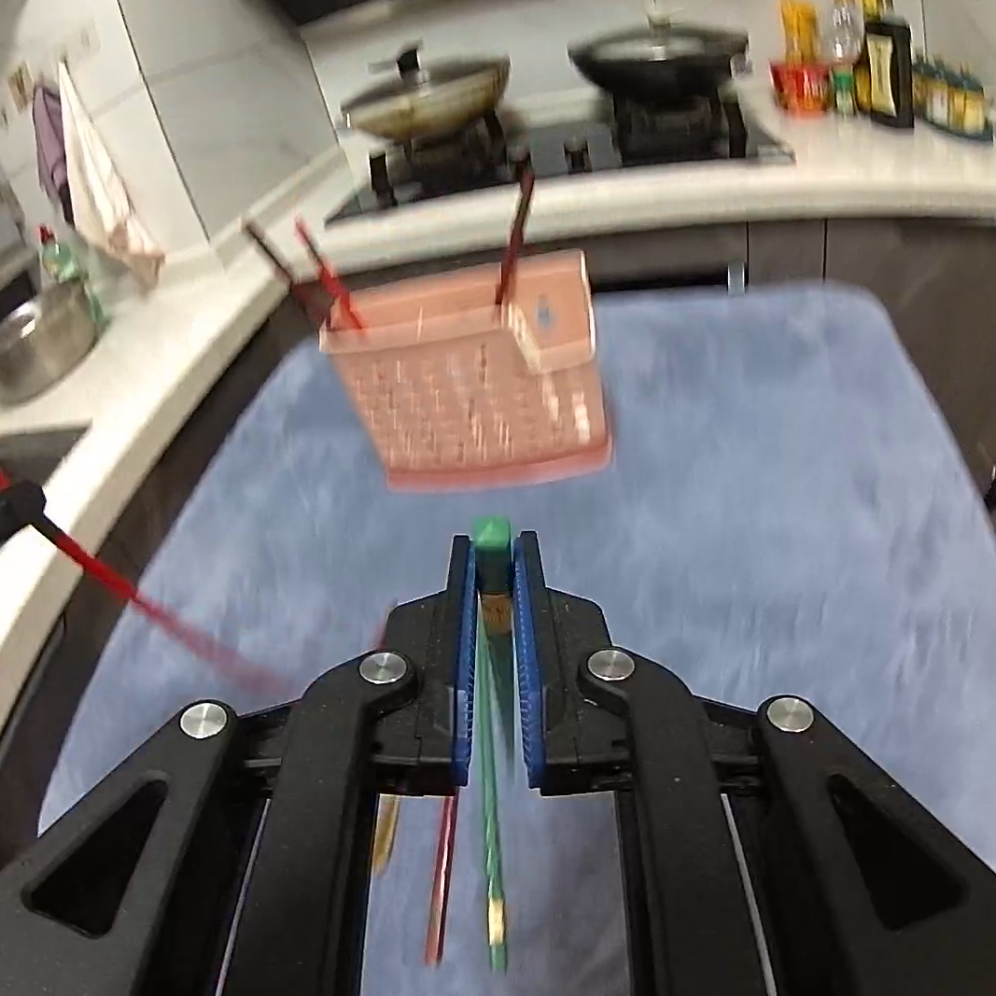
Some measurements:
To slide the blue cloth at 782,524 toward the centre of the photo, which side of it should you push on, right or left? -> Right.
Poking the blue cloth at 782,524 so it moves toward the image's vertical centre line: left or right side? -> Right.
